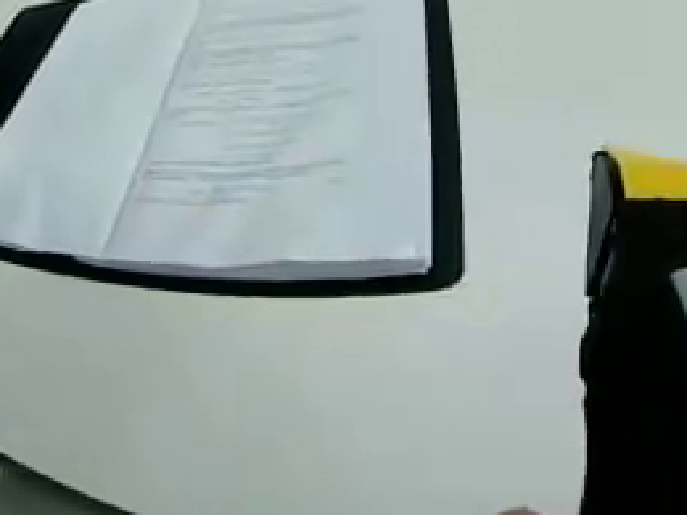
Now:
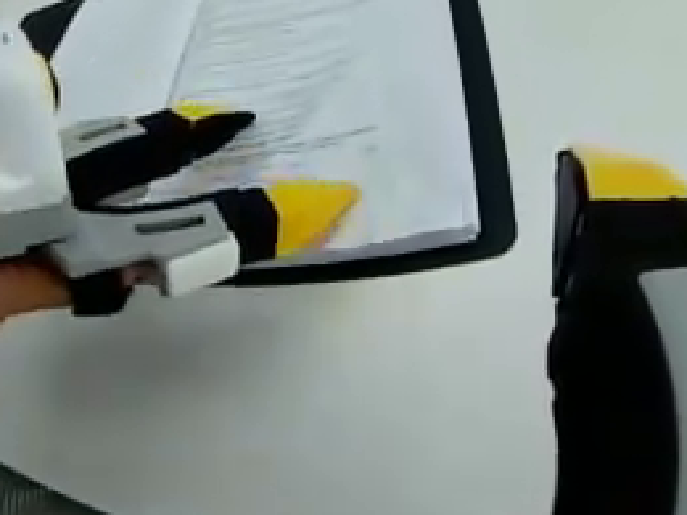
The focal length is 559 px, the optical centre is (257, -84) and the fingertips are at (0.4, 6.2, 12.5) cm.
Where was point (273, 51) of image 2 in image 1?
[257, 78]
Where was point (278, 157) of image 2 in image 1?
[253, 179]
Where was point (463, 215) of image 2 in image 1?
[418, 247]
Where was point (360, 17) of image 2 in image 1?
[342, 54]
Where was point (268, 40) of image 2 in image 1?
[253, 67]
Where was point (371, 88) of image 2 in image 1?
[343, 123]
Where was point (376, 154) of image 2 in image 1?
[341, 186]
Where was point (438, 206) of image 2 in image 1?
[395, 238]
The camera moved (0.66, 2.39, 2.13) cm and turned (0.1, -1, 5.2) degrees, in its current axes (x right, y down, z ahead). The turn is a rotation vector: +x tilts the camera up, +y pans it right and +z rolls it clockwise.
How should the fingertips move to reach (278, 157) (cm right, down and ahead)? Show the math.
Same point in image 1: (253, 179)
Lens distortion: too large to triangulate
Depth by eye ≈ 26.8 cm
Right of the camera ≈ 1.1 cm
Down from the camera ≈ 12.3 cm
From the fingertips = (right, down, depth) − fingertips = (1.1, 12.3, 26.8) − (0.4, 6.2, 12.5) = (0.7, 6.1, 14.3) cm
If I closed now, would that point be between the fingertips? no
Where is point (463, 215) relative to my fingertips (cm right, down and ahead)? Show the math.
Same point in image 1: (418, 247)
Lens distortion: too large to triangulate
Depth by eye ≈ 19.2 cm
Right of the camera ≈ 8.3 cm
Down from the camera ≈ 12.1 cm
From the fingertips = (right, down, depth) − fingertips = (8.3, 12.1, 19.2) − (0.4, 6.2, 12.5) = (7.9, 5.9, 6.7) cm
If I closed now, would that point be between the fingertips? no
